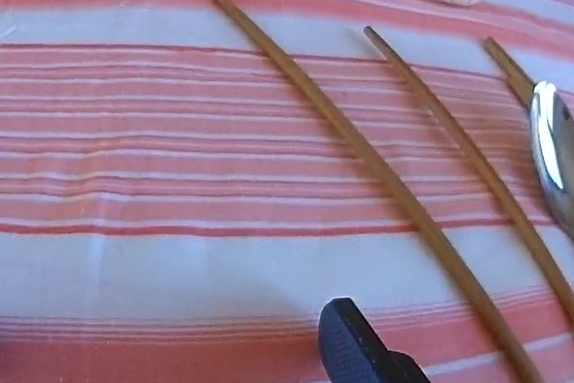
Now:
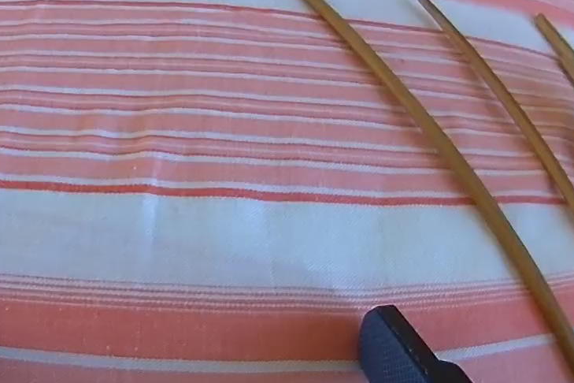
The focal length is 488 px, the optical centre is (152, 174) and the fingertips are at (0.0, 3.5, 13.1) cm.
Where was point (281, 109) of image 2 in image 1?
[223, 146]
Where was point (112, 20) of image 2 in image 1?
[62, 64]
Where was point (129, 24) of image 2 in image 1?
[78, 67]
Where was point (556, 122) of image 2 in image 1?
[502, 144]
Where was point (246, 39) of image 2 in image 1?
[191, 78]
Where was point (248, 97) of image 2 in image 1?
[192, 136]
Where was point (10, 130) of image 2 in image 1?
out of view
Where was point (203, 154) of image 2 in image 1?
[147, 194]
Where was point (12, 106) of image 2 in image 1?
out of view
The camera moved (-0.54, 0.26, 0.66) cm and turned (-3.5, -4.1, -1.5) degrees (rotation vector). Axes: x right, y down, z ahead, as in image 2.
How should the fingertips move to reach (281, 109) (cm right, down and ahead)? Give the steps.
Match in image 1: (223, 146)
Lens distortion: too large to triangulate
Depth by eye ≈ 14.6 cm
Right of the camera ≈ 4.0 cm
Down from the camera ≈ -2.0 cm
From the fingertips = (right, down, depth) − fingertips = (4.0, -2.0, 14.6) − (0.0, 3.5, 13.1) = (4.0, -5.5, 1.5) cm
Would the fingertips close on that exact spot? no
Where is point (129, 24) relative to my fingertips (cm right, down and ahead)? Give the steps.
Match in image 1: (78, 67)
Lens distortion: too large to triangulate
Depth by eye ≈ 16.7 cm
Right of the camera ≈ -0.8 cm
Down from the camera ≈ -5.3 cm
From the fingertips = (right, down, depth) − fingertips = (-0.8, -5.3, 16.7) − (0.0, 3.5, 13.1) = (-0.8, -8.8, 3.6) cm
Would the fingertips close on that exact spot? no
